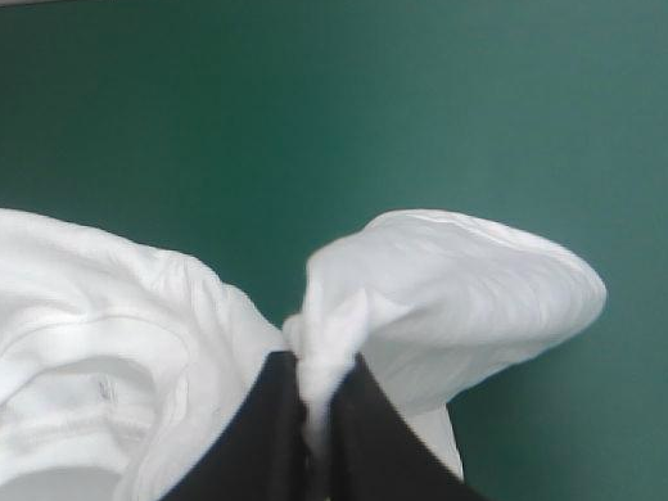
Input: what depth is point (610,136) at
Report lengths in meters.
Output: 0.358 meters
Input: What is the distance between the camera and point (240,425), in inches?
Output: 3.6 inches
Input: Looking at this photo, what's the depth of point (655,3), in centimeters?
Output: 37.0 centimeters
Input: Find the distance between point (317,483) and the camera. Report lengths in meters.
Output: 0.107 meters
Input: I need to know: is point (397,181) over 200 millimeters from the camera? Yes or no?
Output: yes
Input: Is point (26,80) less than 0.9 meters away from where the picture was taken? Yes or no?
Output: yes
